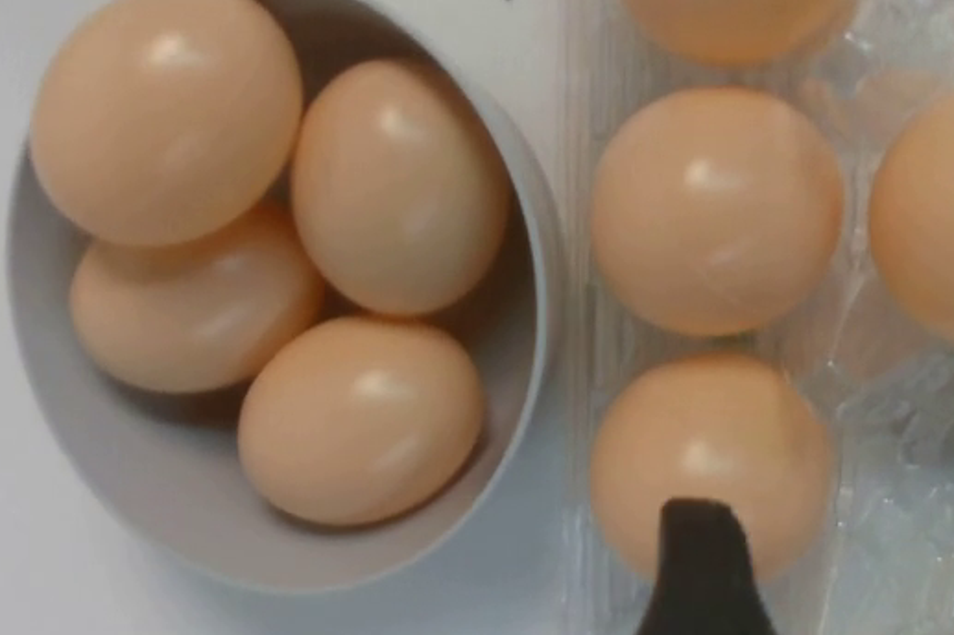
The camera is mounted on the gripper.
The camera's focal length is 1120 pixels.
<question>Does the width of the egg near (168, 104) exceed 10 cm? True or false?</question>
<answer>false</answer>
